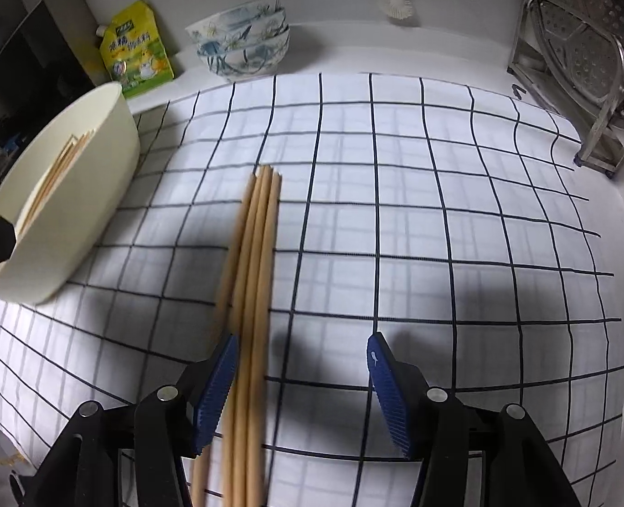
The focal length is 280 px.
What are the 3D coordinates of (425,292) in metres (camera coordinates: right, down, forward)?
(0.066, 0.022, 0.153)

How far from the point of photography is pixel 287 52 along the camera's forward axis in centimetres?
33.7

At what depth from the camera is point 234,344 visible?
111 mm

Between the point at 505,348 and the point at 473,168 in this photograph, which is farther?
the point at 473,168

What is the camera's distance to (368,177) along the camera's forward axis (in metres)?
0.20

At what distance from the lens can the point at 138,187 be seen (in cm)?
22.7

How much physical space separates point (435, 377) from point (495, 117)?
0.750ft

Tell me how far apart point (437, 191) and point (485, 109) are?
0.366 ft

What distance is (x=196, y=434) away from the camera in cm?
6.1

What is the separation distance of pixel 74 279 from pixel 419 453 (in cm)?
28.6

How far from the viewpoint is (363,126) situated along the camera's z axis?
225 mm

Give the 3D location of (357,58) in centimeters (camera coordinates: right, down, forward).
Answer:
(6.3, -26.3, 30.6)

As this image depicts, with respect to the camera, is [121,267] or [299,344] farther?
[121,267]

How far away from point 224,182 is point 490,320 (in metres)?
0.21

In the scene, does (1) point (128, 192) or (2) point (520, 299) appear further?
(1) point (128, 192)

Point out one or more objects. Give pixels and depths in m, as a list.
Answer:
- checked cloth (438, 220): 0.174 m

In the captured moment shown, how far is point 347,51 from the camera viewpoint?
1.050ft

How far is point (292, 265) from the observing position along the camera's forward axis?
170mm
